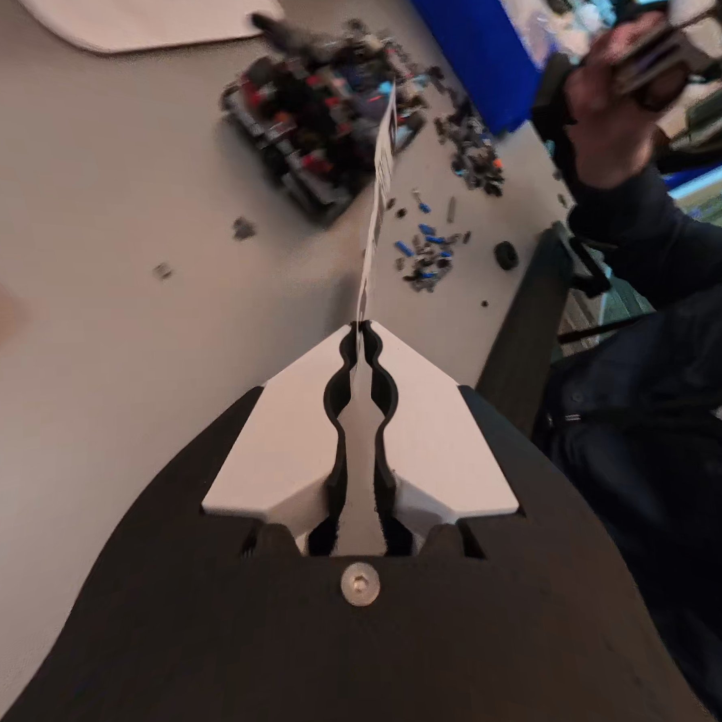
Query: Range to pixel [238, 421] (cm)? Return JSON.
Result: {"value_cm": 8.4}
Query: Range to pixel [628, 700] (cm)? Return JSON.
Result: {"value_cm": 3.9}
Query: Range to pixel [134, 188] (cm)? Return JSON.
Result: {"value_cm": 21.9}
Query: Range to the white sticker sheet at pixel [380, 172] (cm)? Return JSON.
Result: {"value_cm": 15.4}
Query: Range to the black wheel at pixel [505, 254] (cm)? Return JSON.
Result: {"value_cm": 48.4}
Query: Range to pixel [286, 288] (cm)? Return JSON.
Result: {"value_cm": 27.0}
